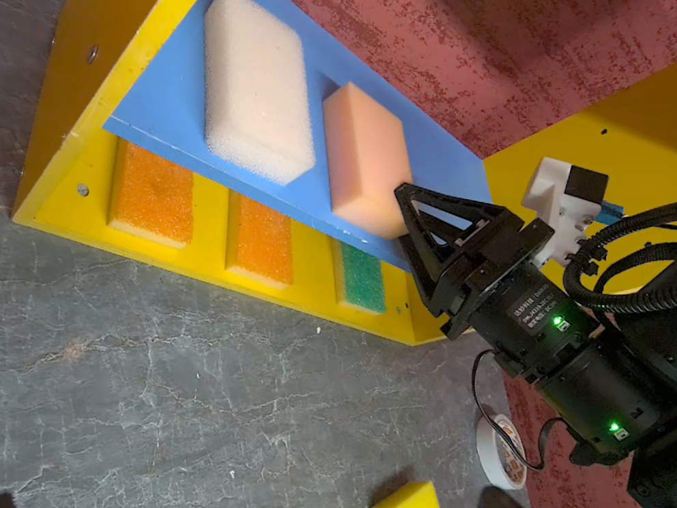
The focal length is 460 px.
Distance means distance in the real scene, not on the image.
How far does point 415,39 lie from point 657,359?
43.0 cm

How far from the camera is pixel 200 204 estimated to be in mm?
422

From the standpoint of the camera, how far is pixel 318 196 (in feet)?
1.120

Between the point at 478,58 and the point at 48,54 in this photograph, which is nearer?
the point at 48,54

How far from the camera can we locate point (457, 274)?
1.069 feet

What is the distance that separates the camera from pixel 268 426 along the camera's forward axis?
0.418 m

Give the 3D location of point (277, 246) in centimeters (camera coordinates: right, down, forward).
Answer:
(-6.4, -0.7, 45.8)

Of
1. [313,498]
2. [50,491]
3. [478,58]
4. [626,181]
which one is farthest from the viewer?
[478,58]

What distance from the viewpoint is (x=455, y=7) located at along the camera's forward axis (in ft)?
1.820

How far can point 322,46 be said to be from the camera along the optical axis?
0.423m

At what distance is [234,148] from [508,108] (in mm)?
554

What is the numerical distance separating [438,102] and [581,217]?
1.205 ft

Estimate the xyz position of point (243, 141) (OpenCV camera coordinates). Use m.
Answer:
(-0.058, -0.062, 0.266)

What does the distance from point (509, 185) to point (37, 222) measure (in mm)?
530

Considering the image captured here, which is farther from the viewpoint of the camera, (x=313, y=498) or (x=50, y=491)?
(x=313, y=498)

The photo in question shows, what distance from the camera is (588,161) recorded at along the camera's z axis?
0.566 meters

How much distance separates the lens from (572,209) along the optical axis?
0.366 m

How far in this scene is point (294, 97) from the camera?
0.310m

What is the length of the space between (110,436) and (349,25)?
0.481 m

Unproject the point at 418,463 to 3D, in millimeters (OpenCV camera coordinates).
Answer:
(89, 233, 579)

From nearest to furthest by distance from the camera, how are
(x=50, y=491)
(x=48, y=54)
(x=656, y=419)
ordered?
(x=50, y=491), (x=656, y=419), (x=48, y=54)

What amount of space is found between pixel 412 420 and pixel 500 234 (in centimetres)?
33.8
